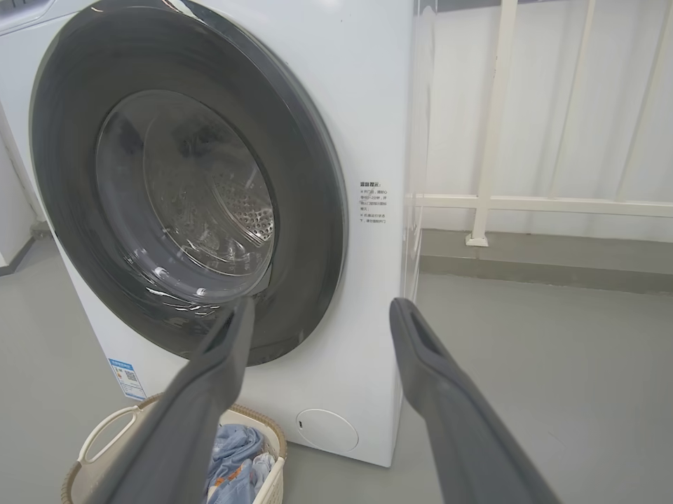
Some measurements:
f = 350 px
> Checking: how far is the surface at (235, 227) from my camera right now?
~47.0 centimetres
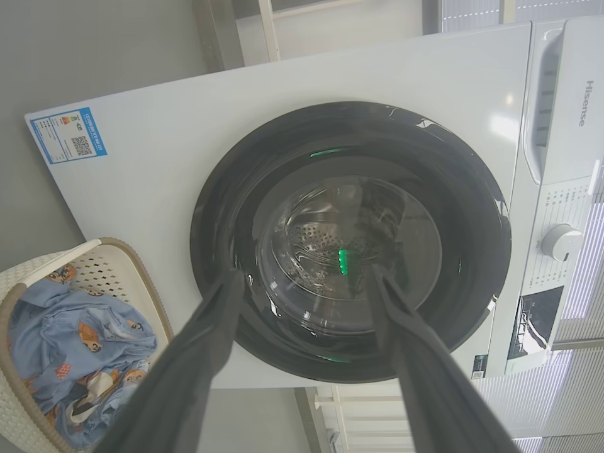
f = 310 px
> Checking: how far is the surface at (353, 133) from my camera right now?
~36.0 centimetres
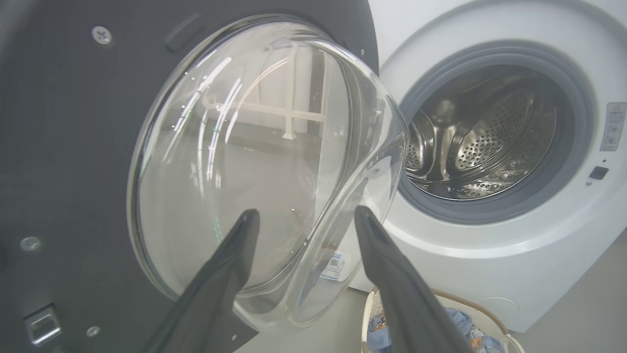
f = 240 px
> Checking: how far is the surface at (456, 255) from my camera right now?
~50.1 centimetres
